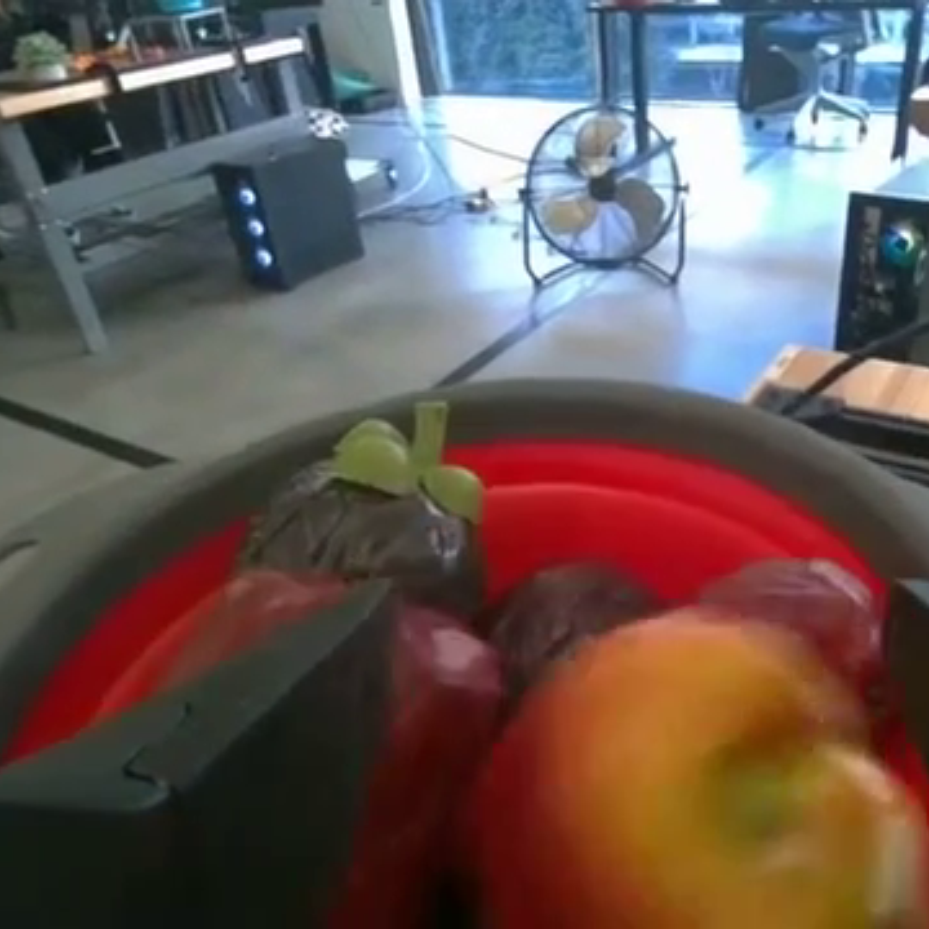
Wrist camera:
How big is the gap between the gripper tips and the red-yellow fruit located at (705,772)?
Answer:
2.2 centimetres
